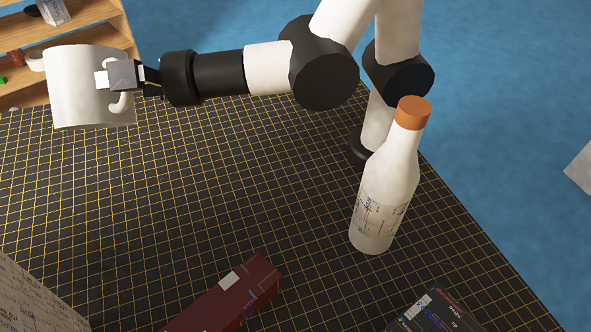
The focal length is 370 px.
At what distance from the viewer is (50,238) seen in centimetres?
49.4

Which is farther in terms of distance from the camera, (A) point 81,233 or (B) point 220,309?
(A) point 81,233

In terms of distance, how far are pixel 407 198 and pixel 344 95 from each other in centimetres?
13.3

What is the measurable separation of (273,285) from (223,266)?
84 millimetres

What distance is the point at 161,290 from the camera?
451 millimetres

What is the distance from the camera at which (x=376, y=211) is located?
417 millimetres

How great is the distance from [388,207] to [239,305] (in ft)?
0.645

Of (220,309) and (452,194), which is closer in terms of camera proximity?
(220,309)

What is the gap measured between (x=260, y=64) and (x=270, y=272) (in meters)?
0.235

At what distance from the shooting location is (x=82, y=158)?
0.588 metres

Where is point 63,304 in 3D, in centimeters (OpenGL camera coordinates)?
(-23.5, -14.0, -37.2)

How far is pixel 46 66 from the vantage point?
1.229 ft

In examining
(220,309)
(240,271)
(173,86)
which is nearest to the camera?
(173,86)

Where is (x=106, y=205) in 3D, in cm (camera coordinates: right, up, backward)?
(-27.3, -5.7, -53.1)

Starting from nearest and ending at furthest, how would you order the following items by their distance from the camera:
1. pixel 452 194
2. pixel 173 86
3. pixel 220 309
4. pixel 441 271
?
pixel 173 86 < pixel 220 309 < pixel 441 271 < pixel 452 194

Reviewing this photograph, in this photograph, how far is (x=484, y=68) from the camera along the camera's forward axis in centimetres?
228.5

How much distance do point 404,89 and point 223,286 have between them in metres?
0.322

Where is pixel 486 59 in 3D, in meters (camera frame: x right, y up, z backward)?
(1.220, 0.681, -2.348)

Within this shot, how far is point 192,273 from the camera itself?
1.531 feet

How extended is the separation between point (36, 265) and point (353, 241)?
41.0cm

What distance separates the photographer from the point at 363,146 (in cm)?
57.0

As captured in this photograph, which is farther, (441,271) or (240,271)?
(441,271)

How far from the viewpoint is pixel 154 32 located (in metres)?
2.467
